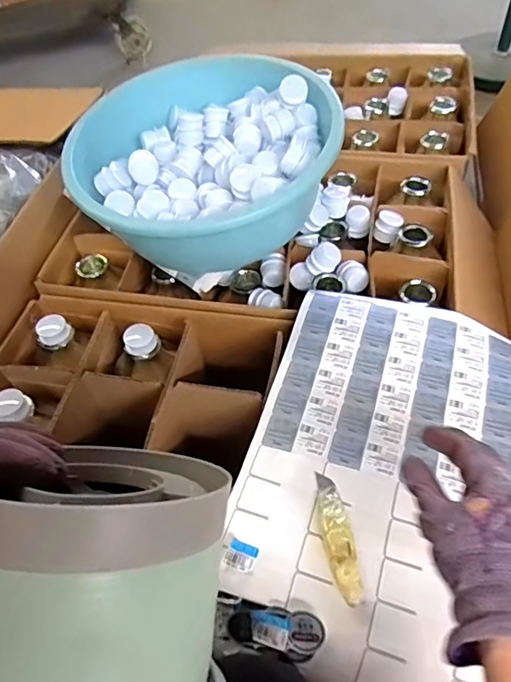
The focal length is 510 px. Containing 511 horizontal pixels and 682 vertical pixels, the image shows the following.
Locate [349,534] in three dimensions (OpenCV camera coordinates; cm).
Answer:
(8.6, 17.8, 47.0)

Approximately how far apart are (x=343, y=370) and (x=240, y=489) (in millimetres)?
182

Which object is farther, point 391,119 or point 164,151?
point 391,119

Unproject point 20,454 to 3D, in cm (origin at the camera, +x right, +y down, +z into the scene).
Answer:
(-10.7, 5.1, 23.2)

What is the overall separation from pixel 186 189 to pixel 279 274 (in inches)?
6.80

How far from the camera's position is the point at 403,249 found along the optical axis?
763mm

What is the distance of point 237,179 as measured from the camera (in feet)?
2.086

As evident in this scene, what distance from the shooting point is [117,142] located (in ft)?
2.465

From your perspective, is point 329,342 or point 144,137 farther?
point 144,137

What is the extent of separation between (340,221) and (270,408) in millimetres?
346

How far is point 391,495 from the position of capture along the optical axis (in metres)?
0.501

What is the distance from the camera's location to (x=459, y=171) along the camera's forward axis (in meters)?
0.849

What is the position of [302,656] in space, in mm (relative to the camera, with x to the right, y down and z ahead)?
(40, 269, 437)

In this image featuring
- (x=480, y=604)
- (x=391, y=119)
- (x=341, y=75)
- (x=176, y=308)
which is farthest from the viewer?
(x=341, y=75)

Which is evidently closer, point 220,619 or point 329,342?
point 220,619

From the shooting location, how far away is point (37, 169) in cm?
81.5

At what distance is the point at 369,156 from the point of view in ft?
2.811

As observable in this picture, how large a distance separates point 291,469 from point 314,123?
18.17 inches

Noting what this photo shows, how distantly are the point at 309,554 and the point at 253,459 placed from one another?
0.112 m

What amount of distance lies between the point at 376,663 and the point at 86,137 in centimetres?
70.5

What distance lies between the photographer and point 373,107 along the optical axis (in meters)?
0.989

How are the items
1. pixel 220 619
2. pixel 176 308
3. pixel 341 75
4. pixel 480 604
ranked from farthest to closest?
pixel 341 75, pixel 176 308, pixel 220 619, pixel 480 604

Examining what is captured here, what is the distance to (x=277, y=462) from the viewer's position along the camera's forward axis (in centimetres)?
53.4
